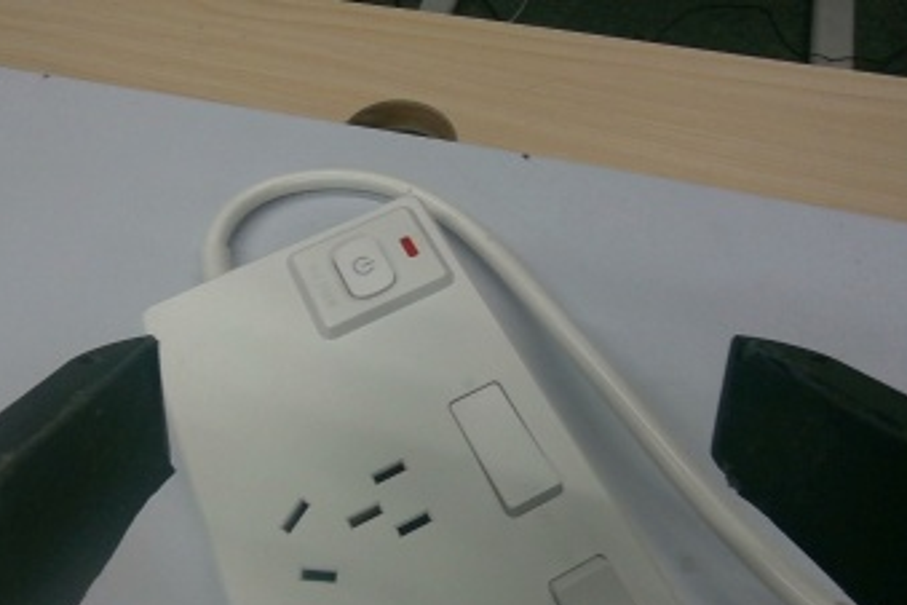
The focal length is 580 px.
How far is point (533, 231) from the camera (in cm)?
18.8
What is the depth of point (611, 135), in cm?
23.5
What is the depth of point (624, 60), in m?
0.254
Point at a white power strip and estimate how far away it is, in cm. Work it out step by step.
Position in the image: (418, 523)
Opposite edges: (220, 559), (555, 416)
Apparent size = sqrt((555 - 220)^2 + (559 - 416)^2) = 364 px
Actual size ≈ 8.2 cm
Distance from the camera = focal length * actual size / apparent size = 580 * 8.2 / 364 = 13.1 cm
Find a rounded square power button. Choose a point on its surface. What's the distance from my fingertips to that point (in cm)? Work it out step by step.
Where the fingertips would meet: at (429, 365), depth ≈ 11.2 cm
Rounded square power button: at (362, 266), depth ≈ 15.5 cm
Forward = object depth - fingertip depth = 15.5 - 11.2 = 4.3 cm
Right of the fingertips ≈ -1.4 cm
Down from the fingertips ≈ -2.3 cm
Straight-line distance = sqrt(forward^2 + right^2 + down^2) = sqrt(4.3^2 + (-1.4)^2 + (-2.3)^2) = 5.1 cm
